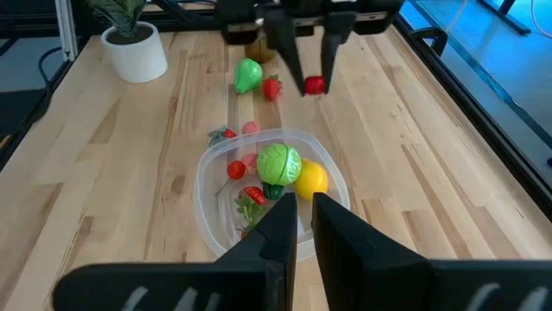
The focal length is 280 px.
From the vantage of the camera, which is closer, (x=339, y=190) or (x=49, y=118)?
(x=339, y=190)

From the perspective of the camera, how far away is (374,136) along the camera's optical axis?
1.514 feet

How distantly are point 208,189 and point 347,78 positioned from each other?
1.200 ft

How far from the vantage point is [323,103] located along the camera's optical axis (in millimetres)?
518

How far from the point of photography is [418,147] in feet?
1.458

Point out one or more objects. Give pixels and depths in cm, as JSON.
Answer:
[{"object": "green lettuce-like ball", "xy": [278, 162], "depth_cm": 32.9}]

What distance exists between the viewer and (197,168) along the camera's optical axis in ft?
1.363

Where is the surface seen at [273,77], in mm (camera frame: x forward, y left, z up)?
(562, 10, 160)

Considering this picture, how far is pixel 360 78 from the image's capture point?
57.1cm

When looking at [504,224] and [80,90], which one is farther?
[80,90]

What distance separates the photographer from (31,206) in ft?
1.211

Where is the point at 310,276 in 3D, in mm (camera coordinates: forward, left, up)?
(313, -36, -134)

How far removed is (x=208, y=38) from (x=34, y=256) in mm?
549

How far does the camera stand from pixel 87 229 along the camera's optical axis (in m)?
0.348

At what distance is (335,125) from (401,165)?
0.124 meters

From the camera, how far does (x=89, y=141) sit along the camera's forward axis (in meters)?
0.451

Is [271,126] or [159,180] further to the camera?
[271,126]

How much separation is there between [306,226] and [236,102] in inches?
10.94
